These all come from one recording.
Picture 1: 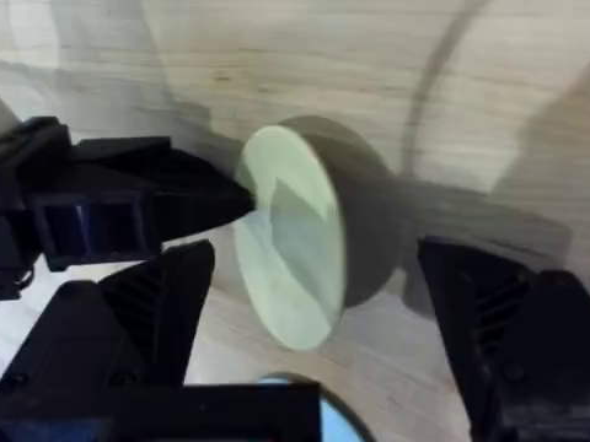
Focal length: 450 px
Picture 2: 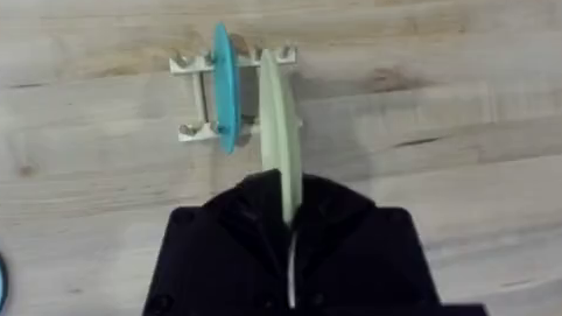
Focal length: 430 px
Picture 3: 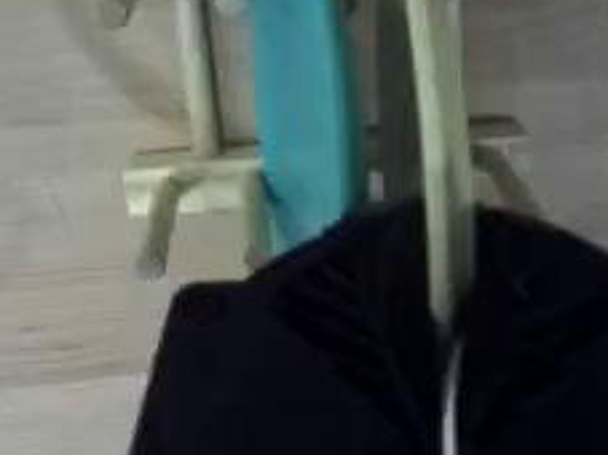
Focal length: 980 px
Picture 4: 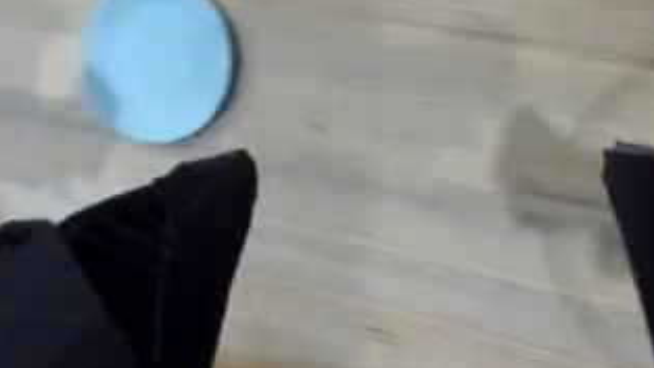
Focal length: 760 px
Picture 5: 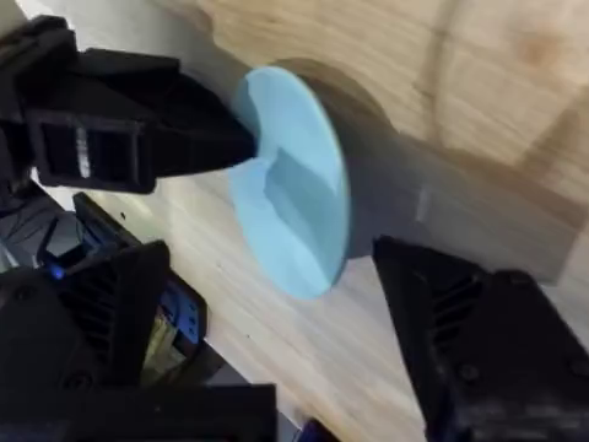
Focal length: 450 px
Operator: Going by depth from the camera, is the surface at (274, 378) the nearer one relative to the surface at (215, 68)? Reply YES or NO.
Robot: NO
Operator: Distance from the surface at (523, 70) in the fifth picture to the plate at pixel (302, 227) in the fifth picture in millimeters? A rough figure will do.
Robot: 112 mm
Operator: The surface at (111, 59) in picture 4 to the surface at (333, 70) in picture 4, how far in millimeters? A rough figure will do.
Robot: 162 mm
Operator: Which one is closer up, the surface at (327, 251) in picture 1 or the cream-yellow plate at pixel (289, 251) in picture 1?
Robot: the surface at (327, 251) in picture 1
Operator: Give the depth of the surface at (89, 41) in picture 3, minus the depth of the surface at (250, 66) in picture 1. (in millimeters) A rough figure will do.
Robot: 58 mm
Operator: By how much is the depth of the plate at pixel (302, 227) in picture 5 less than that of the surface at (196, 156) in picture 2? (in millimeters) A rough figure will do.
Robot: 222 mm
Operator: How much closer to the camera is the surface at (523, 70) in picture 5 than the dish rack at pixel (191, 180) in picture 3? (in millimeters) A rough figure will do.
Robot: 152 mm
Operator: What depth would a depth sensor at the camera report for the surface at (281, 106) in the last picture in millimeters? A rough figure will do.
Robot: 207 mm
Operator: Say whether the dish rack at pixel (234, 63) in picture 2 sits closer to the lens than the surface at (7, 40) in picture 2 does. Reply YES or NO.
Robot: YES
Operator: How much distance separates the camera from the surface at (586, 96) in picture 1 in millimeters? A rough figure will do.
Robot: 159 mm
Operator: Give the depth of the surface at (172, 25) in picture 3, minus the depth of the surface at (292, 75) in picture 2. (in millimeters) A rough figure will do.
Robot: -149 mm
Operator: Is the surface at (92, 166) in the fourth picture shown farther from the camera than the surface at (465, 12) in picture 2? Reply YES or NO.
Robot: YES
